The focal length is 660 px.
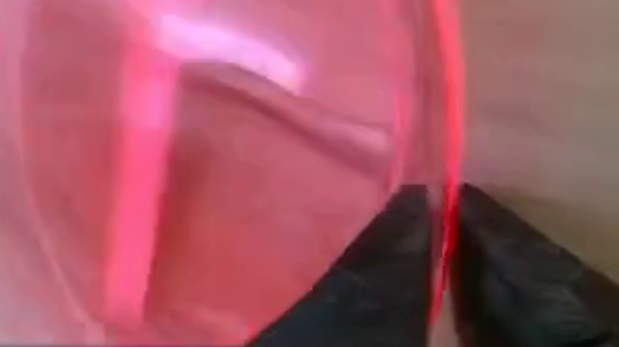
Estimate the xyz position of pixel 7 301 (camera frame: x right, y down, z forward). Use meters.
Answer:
(-0.089, 0.037, 0.210)

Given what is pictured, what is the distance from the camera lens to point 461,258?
3.70 inches

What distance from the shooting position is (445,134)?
11.1cm

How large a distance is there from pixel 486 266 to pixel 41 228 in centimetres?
15.0

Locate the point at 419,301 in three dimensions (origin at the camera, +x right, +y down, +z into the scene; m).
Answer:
(0.011, 0.013, 0.068)

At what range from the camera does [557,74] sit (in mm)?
102

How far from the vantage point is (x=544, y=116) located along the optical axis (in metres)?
0.104

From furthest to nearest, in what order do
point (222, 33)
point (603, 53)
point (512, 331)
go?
point (222, 33) > point (603, 53) > point (512, 331)

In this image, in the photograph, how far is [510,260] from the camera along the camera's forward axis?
7.6 centimetres

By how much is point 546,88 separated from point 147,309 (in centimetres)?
10.7

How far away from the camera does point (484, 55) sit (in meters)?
0.108

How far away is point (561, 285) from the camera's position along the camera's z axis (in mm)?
69

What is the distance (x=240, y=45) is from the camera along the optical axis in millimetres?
140

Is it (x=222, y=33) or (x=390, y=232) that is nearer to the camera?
(x=390, y=232)

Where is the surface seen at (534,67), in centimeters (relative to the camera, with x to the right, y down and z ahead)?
(3.8, -1.7, 10.5)

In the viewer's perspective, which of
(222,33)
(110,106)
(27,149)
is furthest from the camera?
(27,149)

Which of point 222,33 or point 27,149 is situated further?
point 27,149

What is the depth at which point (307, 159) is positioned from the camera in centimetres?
12.8

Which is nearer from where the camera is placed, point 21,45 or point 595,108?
point 595,108

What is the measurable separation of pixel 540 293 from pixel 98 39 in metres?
0.142

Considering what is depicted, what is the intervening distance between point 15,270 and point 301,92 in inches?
4.80

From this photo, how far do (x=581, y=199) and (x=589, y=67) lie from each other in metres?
0.021
